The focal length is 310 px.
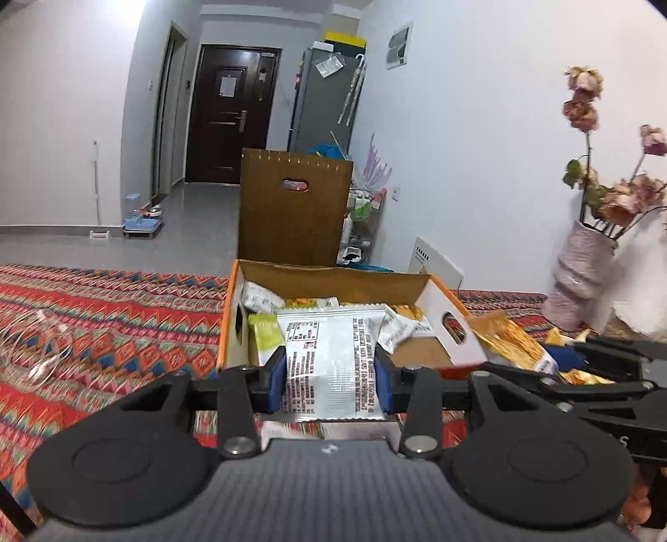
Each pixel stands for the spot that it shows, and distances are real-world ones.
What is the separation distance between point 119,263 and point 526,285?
232.2cm

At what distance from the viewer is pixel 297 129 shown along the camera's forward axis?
2562 millimetres

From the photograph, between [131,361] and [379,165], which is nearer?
[131,361]

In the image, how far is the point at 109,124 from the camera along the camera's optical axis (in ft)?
5.698

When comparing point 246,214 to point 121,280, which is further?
point 246,214

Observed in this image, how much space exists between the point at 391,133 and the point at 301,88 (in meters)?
1.127

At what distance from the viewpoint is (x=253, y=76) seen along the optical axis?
3566mm

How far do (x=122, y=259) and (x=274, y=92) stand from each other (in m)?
3.166

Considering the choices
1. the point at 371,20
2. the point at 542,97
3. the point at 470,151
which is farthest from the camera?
the point at 371,20

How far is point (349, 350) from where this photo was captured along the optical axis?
0.456 ft

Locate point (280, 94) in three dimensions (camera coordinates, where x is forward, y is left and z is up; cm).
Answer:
(378.1, 71.8, 255.0)

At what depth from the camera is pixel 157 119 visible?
8.753 ft

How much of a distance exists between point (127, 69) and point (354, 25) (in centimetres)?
237.4

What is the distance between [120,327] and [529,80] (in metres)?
1.260

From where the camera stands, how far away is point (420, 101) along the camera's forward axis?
146.8cm

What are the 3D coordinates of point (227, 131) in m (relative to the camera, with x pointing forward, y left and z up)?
(3.875, 1.468, 2.054)

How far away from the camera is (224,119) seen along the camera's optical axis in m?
3.782

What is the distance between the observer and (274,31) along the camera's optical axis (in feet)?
10.683

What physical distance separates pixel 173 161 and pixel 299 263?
335.6 cm

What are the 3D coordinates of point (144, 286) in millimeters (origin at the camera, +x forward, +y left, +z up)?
(442, 304, -15)

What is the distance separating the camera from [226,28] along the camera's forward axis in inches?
120.86

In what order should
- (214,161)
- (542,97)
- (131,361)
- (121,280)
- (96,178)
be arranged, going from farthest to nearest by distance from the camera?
(214,161) → (96,178) → (542,97) → (121,280) → (131,361)
